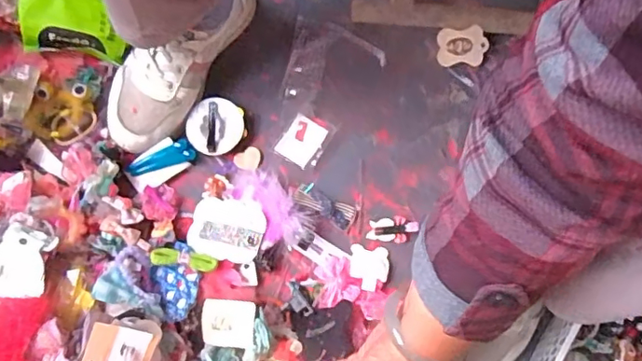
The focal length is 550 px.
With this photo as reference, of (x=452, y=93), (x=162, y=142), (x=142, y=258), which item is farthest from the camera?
(x=452, y=93)

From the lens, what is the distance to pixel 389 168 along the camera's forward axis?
0.647 m

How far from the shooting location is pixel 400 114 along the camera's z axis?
2.187 ft

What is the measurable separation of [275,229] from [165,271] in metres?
0.122

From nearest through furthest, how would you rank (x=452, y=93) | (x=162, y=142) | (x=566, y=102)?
(x=566, y=102) → (x=162, y=142) → (x=452, y=93)

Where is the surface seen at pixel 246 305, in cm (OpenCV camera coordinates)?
(-7.4, 12.4, 53.5)

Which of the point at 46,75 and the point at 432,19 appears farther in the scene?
the point at 432,19

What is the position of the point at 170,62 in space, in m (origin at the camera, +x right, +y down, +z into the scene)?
(-0.159, -0.123, 0.589)

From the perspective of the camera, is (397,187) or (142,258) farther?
(397,187)

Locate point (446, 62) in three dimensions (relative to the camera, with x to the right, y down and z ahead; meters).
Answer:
(0.147, -0.136, 0.680)

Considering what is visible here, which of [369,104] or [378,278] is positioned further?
[369,104]

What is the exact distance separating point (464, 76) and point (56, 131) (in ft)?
1.568

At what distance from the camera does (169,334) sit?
526mm

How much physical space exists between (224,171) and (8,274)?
0.798 ft

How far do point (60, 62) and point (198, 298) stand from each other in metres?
0.301

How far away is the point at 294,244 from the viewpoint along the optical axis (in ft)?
1.927

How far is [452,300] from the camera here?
37.1 centimetres

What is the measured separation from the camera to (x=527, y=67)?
0.288 metres

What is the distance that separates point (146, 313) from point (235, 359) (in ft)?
0.329

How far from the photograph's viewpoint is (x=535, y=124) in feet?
0.921

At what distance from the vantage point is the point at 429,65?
2.240ft

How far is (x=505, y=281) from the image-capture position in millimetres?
340

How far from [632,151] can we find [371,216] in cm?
39.5
